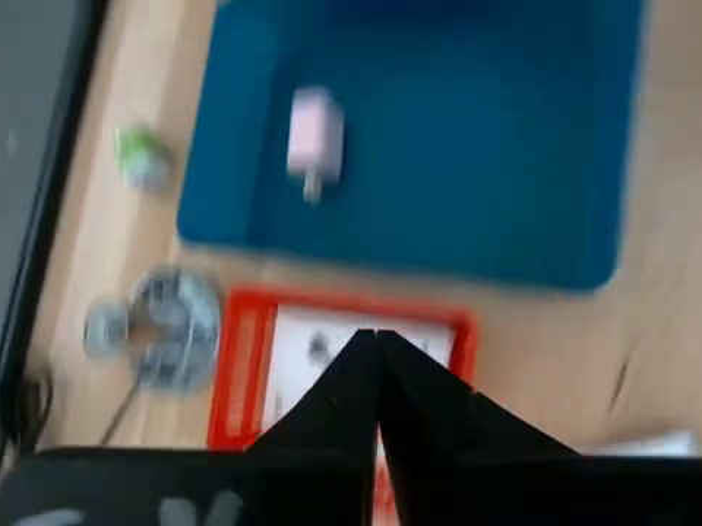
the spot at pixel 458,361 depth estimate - 27.0 centimeters
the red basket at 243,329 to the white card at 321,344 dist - 5.2 centimeters
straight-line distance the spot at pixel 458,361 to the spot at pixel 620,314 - 9.4 centimeters
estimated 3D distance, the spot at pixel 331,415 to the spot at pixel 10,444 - 46.9 centimeters
